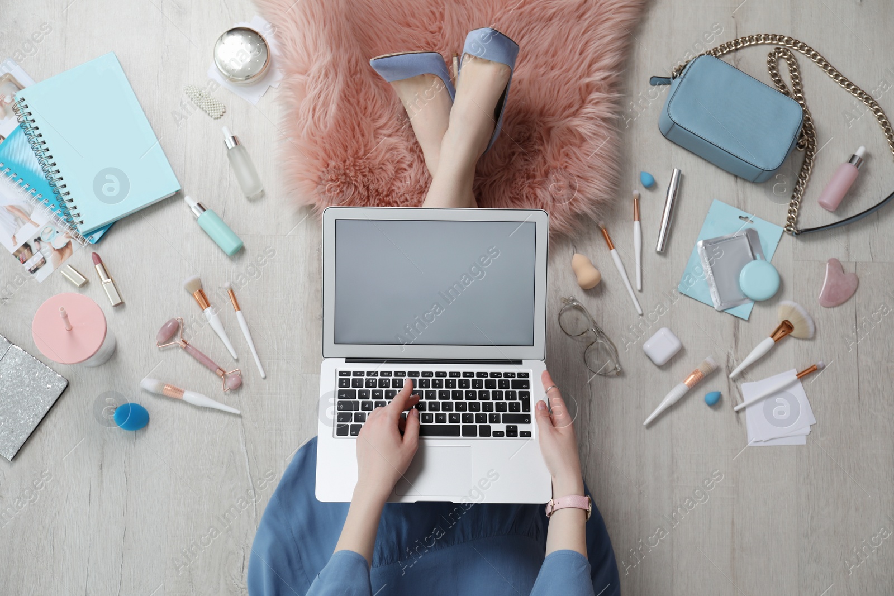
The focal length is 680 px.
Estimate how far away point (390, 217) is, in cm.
92.5
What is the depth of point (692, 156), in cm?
114.2
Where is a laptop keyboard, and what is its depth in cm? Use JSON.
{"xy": [441, 402], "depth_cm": 93.9}
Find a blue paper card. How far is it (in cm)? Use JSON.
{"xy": [723, 227], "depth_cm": 112.8}
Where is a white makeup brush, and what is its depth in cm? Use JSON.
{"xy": [183, 395], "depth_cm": 107.6}
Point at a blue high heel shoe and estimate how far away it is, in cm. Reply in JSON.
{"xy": [493, 53], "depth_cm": 105.7}
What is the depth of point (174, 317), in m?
1.107
